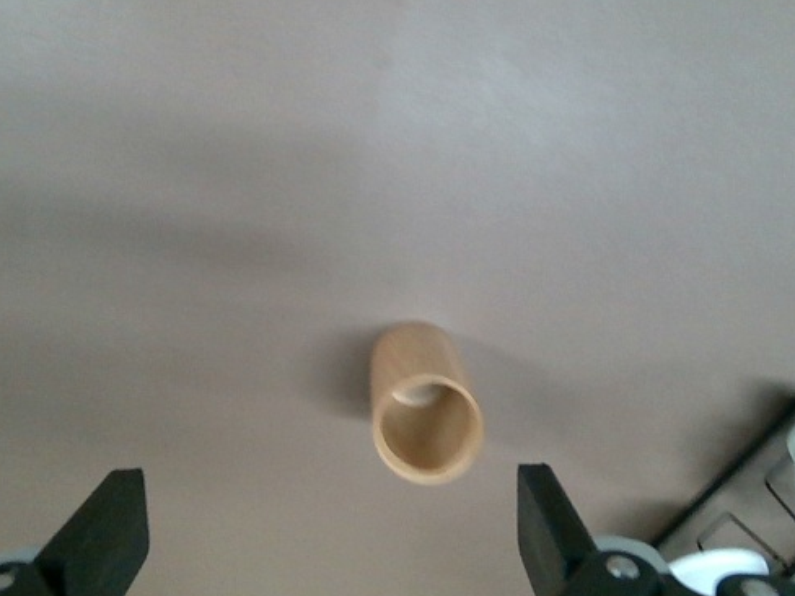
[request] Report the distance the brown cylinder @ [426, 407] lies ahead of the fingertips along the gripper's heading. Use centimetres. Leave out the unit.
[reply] 36.5
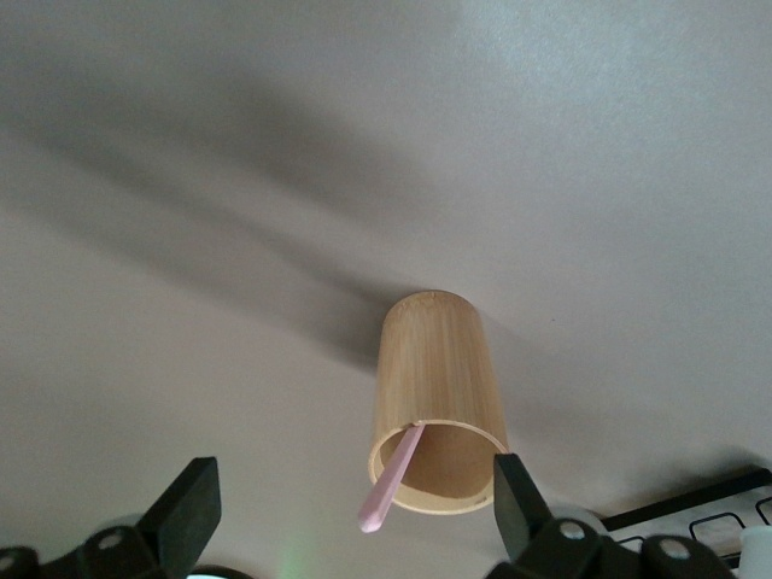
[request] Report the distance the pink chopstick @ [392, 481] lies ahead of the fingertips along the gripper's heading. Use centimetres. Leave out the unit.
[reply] 2.2
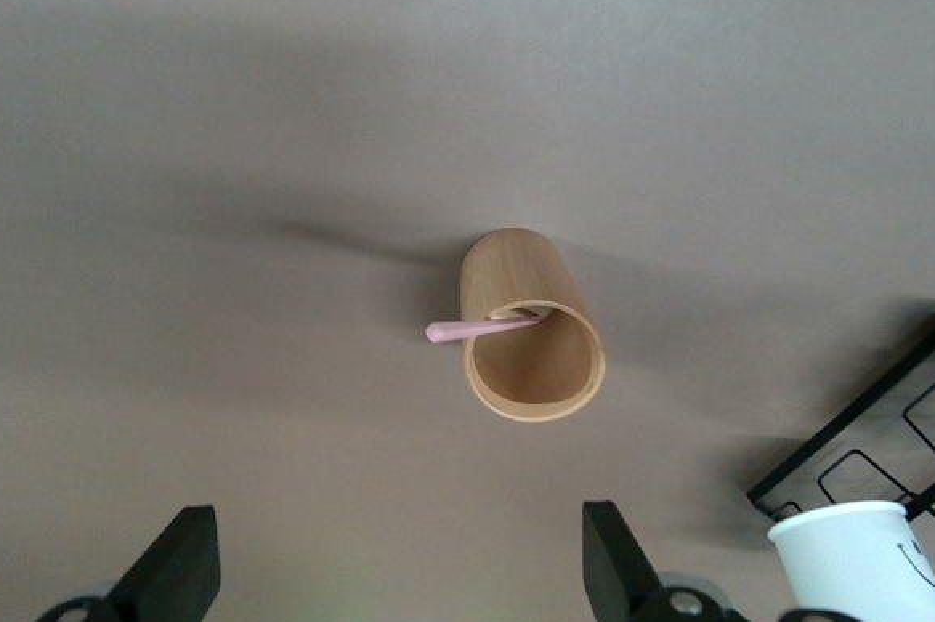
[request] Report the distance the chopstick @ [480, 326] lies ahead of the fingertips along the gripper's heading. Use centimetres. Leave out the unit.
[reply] 18.3
